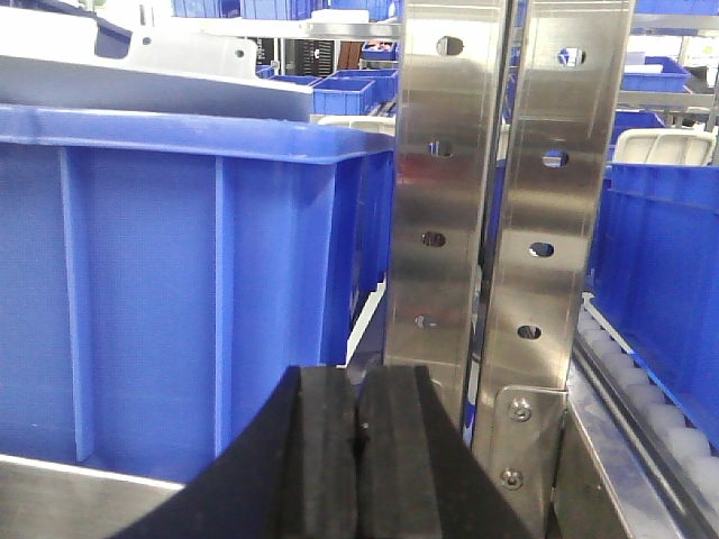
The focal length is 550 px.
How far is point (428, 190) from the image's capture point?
11.55 inches

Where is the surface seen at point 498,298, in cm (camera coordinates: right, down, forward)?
(8.4, 3.0, 30.6)

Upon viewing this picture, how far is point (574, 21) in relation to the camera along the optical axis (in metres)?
0.26

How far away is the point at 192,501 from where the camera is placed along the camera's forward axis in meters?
0.07

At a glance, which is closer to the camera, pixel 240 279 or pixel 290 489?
pixel 290 489

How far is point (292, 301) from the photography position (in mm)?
257

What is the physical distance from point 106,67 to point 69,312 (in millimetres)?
115

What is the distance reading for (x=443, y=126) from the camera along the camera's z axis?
283 millimetres

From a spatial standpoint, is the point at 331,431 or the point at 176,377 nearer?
the point at 331,431

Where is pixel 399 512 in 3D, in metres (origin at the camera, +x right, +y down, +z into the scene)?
(0.007, 0.034, 0.070)

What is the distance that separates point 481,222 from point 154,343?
17.3cm

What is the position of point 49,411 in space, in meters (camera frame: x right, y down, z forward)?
(-0.139, 0.079, 0.261)

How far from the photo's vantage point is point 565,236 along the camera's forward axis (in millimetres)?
290

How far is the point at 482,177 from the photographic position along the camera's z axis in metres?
0.28

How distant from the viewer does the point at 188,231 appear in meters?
0.25

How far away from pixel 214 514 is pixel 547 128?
0.839ft

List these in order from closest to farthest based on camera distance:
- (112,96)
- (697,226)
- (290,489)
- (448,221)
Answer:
(290,489) → (112,96) → (448,221) → (697,226)

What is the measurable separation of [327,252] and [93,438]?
148mm

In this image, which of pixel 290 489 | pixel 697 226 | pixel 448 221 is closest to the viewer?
pixel 290 489

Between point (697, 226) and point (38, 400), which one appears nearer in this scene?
point (38, 400)

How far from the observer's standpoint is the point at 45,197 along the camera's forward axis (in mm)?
250

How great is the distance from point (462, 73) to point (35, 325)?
0.24 meters

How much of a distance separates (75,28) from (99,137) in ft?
0.29
